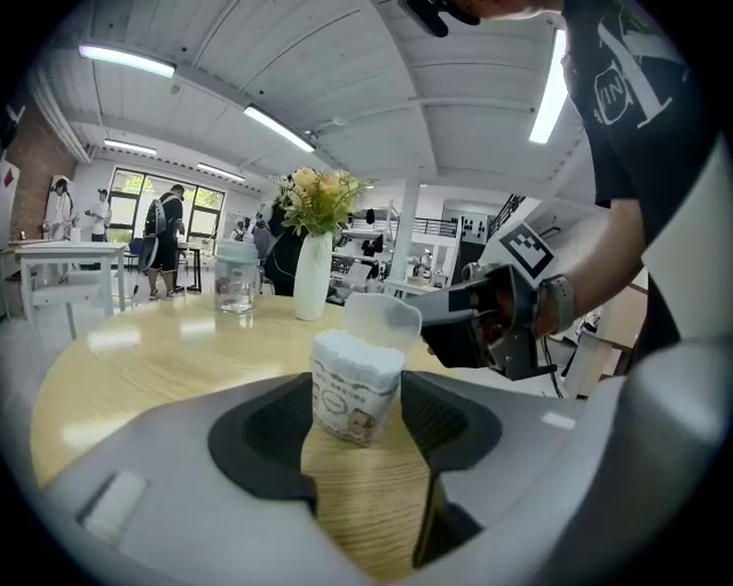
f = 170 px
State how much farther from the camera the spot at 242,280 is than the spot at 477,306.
7 inches
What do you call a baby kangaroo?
A joey
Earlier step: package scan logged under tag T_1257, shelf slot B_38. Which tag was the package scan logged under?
The package scan was logged under tag T_1257.
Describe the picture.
A gripper's black fingers are around a small open-lidded package on a round wooden table, with a vase of flowers, a clear jar and several people in a bright, white-ceilinged room.
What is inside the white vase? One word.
Flowers
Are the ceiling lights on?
Yes, they are lit.
